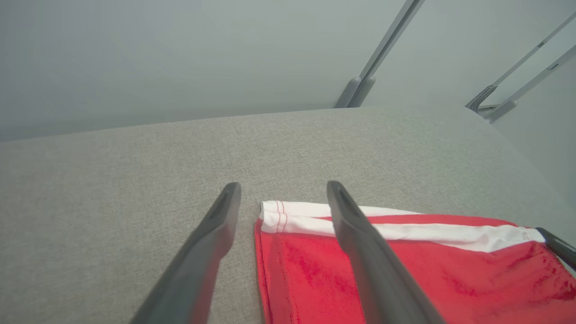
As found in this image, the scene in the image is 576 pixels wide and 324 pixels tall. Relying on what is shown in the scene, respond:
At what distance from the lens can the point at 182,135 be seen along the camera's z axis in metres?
0.219

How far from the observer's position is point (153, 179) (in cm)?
17.9

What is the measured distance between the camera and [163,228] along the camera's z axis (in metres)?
0.158

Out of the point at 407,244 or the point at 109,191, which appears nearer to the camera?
the point at 109,191

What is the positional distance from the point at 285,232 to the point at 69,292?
14.2 cm

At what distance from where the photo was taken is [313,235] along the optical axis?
0.194m

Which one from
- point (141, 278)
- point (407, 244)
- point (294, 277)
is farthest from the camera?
point (407, 244)

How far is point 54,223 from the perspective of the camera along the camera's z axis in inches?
5.44

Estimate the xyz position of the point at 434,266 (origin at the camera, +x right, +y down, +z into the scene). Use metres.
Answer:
(0.135, 0.085, 0.200)

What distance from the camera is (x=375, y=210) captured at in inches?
9.10

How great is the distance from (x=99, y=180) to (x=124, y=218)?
4.0cm

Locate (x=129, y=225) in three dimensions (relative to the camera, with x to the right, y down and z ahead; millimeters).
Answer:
(-111, 36, 153)

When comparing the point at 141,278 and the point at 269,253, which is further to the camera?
the point at 269,253

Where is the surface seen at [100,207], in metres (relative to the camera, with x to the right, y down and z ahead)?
(-0.133, 0.024, 0.153)

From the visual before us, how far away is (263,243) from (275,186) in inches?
2.22

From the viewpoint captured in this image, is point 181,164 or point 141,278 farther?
point 181,164

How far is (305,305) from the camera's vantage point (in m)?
0.160

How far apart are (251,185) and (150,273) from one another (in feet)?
0.328

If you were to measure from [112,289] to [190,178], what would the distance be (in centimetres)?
9.3

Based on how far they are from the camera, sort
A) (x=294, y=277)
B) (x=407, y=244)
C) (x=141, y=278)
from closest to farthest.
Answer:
(x=141, y=278), (x=294, y=277), (x=407, y=244)

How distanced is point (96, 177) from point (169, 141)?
66mm

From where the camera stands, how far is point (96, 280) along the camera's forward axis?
0.129m

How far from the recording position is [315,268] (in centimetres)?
17.7
